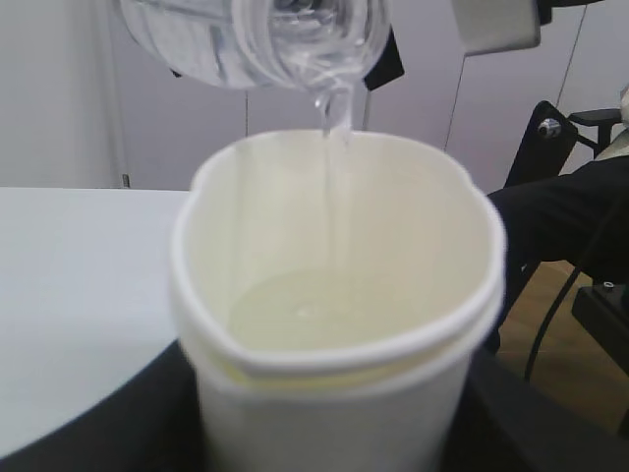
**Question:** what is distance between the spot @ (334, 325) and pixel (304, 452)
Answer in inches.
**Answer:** About 2.5 in

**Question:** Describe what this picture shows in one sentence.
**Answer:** A pale, hollow, cup-like object with a wavy rim fills the foreground, with a shiny whitish object just above it, a white surface behind, and black equipment with a cable on the right.

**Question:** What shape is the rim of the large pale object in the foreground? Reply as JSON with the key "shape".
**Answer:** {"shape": "round with a wavy edge"}

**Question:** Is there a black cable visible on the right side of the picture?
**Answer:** Yes, there is.

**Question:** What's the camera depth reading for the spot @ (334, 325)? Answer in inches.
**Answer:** About 5.2 in

